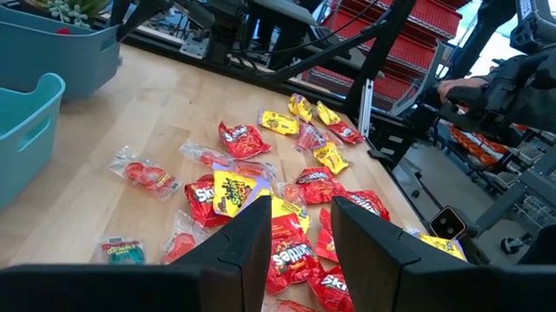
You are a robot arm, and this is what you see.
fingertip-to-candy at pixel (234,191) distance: 217 millimeters
